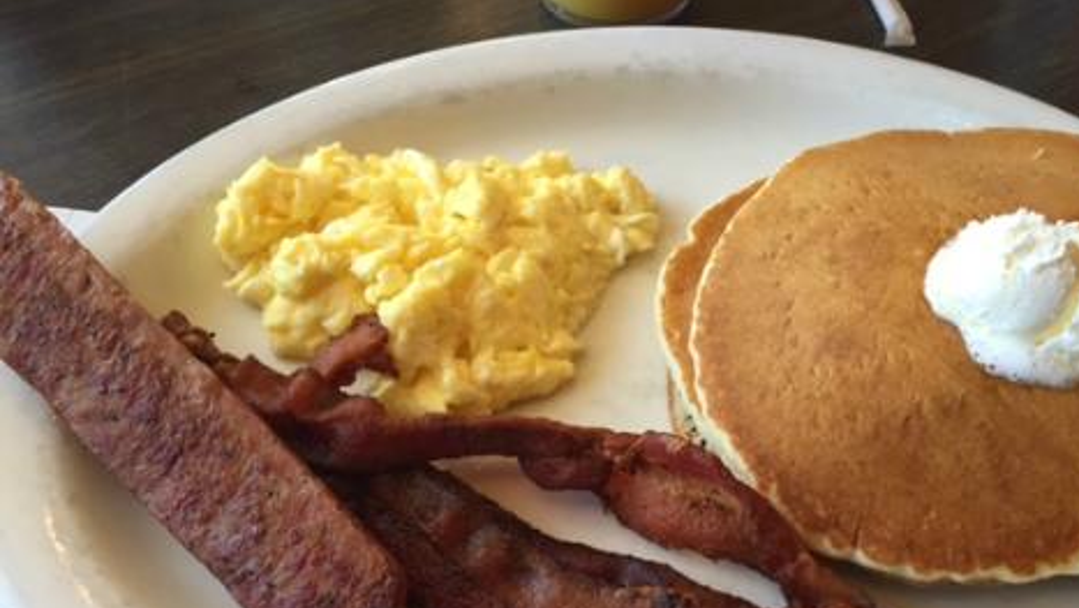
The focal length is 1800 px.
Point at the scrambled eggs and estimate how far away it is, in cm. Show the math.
Location: (433, 264)
Opposite edges: (220, 250), (650, 246)
Size in the image = sqrt((650 - 220)^2 + (250 - 246)^2) = 430 px
Real size: about 11.2 cm
Distance from the camera = focal length * real size / size in the image = 1800 * 11.2 / 430 = 46.9 cm
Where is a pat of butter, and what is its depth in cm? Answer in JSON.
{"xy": [1033, 301], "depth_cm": 41.6}
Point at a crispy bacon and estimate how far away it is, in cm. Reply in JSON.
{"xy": [581, 458], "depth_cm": 43.1}
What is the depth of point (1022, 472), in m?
0.41
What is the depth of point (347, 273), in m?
0.47
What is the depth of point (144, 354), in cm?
42.2
